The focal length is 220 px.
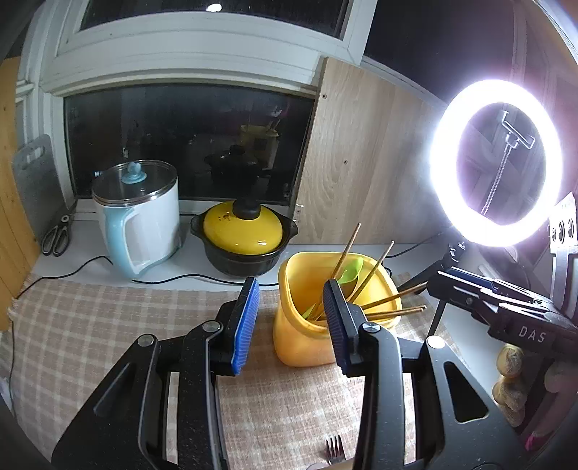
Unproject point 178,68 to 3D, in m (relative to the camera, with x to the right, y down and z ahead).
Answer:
(-0.199, -0.287, 0.285)

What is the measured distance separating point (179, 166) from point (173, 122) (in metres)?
0.11

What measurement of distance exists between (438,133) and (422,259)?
1.534 ft

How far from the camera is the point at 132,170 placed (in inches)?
11.79

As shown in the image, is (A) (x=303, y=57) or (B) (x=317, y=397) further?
(A) (x=303, y=57)

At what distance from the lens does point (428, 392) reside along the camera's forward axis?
0.04 m

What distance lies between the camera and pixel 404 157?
1.562ft

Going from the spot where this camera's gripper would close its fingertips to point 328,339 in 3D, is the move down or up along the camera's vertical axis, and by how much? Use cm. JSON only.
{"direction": "down", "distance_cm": 7.7}

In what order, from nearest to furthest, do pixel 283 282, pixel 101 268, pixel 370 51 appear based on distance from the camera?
pixel 283 282 → pixel 101 268 → pixel 370 51

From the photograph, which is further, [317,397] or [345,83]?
[345,83]

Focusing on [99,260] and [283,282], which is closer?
[283,282]

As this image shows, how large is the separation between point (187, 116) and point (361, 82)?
14.50 inches

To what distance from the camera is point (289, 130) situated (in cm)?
48.0

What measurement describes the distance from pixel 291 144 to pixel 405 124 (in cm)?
27.9

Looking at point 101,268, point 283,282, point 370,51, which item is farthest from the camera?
point 370,51

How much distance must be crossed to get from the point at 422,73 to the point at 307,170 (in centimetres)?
46.0

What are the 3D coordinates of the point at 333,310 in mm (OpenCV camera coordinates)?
(20, 37, 96)

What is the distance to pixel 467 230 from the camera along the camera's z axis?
26.8 cm

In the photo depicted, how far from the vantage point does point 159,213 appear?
1.038 feet

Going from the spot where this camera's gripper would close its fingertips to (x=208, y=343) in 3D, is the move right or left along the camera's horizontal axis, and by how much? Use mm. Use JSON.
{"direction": "left", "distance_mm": 28}

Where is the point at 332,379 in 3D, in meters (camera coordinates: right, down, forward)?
(0.062, 0.223, 0.272)

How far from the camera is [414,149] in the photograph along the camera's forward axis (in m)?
0.47

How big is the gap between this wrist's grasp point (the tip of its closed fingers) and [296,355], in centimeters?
17.0

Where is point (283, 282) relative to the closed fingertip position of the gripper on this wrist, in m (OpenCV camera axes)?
(-0.007, 0.022, 0.100)

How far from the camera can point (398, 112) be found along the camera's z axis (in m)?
0.41

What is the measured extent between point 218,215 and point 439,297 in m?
0.34

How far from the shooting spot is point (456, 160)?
0.23 metres
